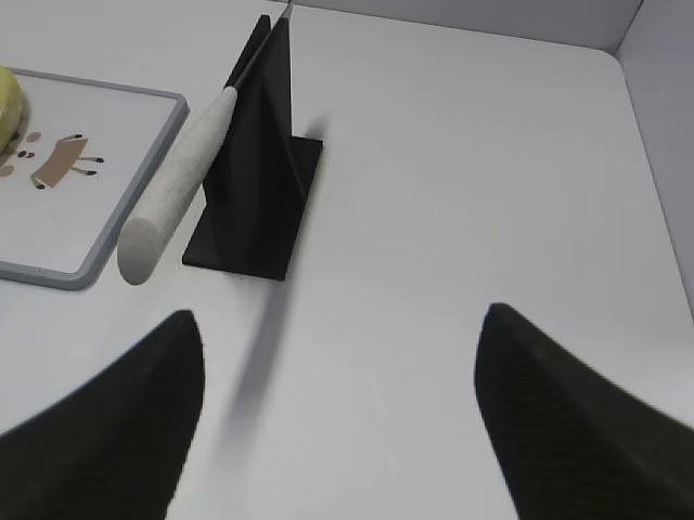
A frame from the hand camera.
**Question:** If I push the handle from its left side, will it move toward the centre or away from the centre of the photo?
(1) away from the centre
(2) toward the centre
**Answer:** 2

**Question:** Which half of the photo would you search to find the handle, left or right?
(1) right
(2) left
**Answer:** 2

